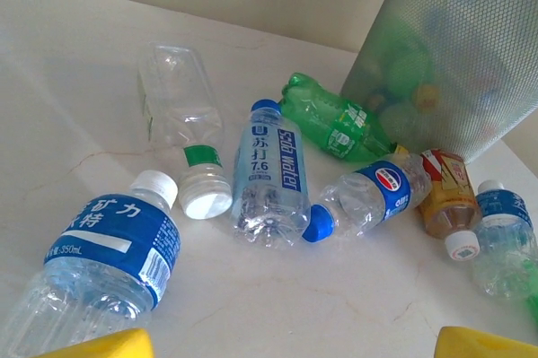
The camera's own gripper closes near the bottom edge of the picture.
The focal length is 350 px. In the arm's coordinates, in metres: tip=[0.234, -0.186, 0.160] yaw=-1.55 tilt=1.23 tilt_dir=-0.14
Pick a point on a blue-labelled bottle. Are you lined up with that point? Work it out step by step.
Blue-labelled bottle: at (99, 286)
Spot straight below the gripper: below the image
Gap right in the image ≈ -0.064 m
Gap up in the image ≈ 0.054 m
Image right, in the arm's axes = (cos(yaw), sin(yaw)) = (cos(-1.55), sin(-1.55)) = (0.021, -1.000)
Image up, in the arm's axes = (-sin(yaw), cos(yaw)) = (1.000, 0.021)
Move = gap right * image right + gap up * image up = -0.064 * (0.021, -1.000) + 0.054 * (1.000, 0.021) = (0.053, 0.065) m
Goal = tip + move = (0.234, -0.186) + (0.053, 0.065) = (0.287, -0.121) m
Length of the move = sqrt(0.053^2 + 0.065^2) = 0.084 m
Lined up (within 0.02 m)? 0.084 >= 0.02, so no
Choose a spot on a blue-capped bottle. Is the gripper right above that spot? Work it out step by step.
Blue-capped bottle: at (370, 195)
Spot straight below the gripper: below the image
Gap right in the image ≈ 0.115 m
Gap up in the image ≈ 0.188 m
Image right, in the arm's axes = (cos(yaw), sin(yaw)) = (cos(-1.55), sin(-1.55)) = (0.021, -1.000)
Image up, in the arm's axes = (-sin(yaw), cos(yaw)) = (1.000, 0.021)
Move = gap right * image right + gap up * image up = 0.115 * (0.021, -1.000) + 0.188 * (1.000, 0.021) = (0.190, -0.111) m
Goal = tip + move = (0.234, -0.186) + (0.190, -0.111) = (0.424, -0.297) m
Length of the move = sqrt(0.190^2 + (-0.111)^2) = 0.220 m
Lined up (within 0.02 m)? 0.220 >= 0.02, so no
